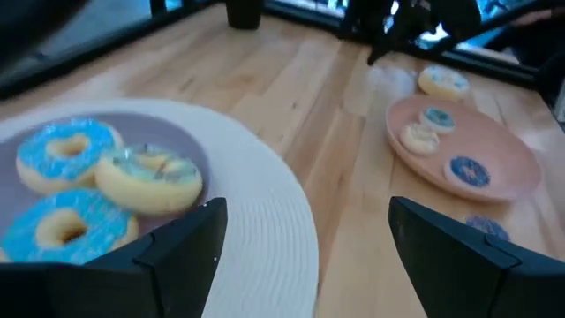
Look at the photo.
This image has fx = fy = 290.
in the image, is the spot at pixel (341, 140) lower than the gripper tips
No.
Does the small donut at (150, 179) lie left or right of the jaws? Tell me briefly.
Left, as far as I can tell.
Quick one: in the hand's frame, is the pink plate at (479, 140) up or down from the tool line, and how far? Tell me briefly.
It's 52 mm down.
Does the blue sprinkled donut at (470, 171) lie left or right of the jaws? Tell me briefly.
Right, as far as I can tell.
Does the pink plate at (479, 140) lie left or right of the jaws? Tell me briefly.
Right, as far as I can tell.
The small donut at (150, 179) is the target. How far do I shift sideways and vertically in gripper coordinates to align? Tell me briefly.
It's 109 mm left and 29 mm down.
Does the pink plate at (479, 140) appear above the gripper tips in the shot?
Yes.
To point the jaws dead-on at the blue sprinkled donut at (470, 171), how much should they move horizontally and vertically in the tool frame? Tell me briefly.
It's 202 mm right and 66 mm down.
